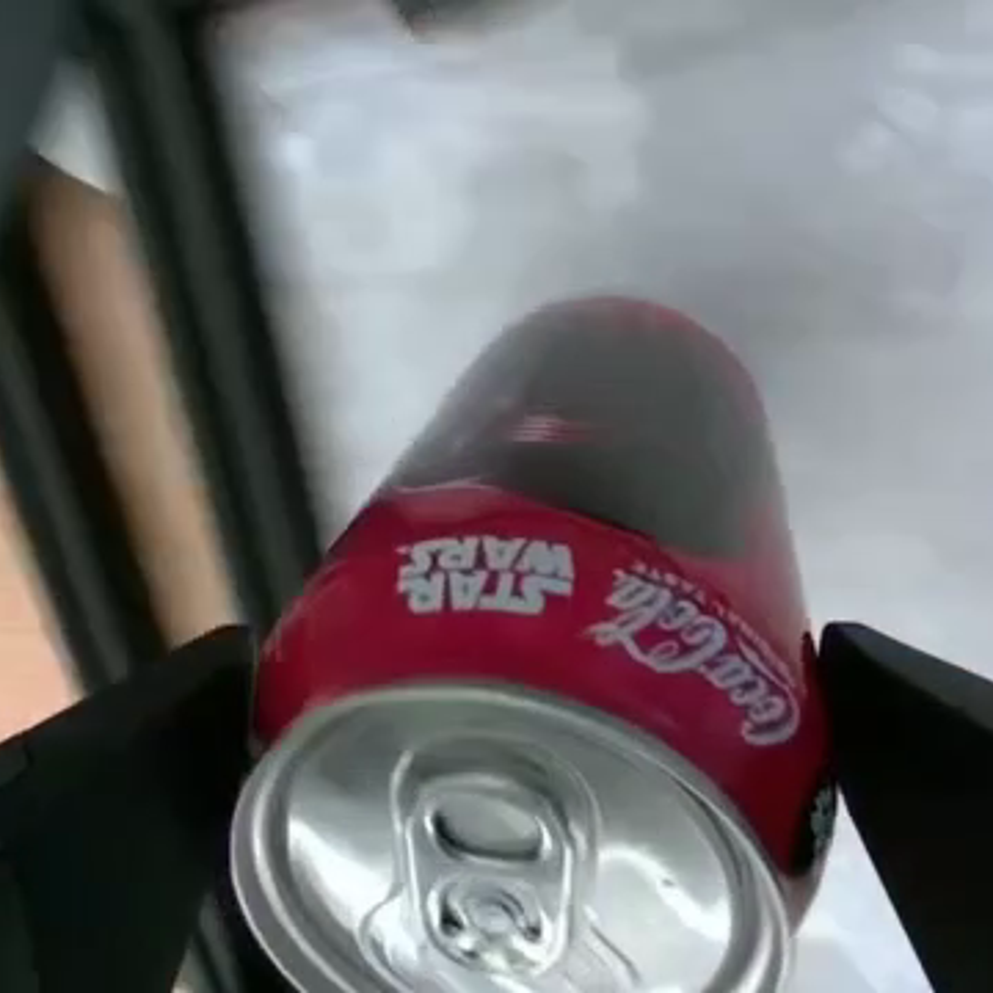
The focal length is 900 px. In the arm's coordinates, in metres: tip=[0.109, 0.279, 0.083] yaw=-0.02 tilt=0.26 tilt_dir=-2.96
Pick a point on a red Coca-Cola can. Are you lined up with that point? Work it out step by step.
Red Coca-Cola can: at (561, 622)
Where the gripper would land: (525, 660)
Error right in the picture ~ 0.007 m
Error up in the picture ~ 0.020 m
Picture right, in the arm's axes = (cos(yaw), sin(yaw)) = (cos(-0.02), sin(-0.02)) = (1.000, -0.020)
Picture up, in the arm's axes = (-sin(yaw), cos(yaw)) = (0.020, 1.000)
Move = error right * picture right + error up * picture up = 0.007 * (1.000, -0.020) + 0.020 * (0.020, 1.000) = (0.007, 0.020) m
Goal = tip + move = (0.109, 0.279) + (0.007, 0.020) = (0.116, 0.299) m
Length of the move = sqrt(0.007**2 + 0.020**2) = 0.021 m
Lined up (within 0.02 m)? 0.021 >= 0.02, so no
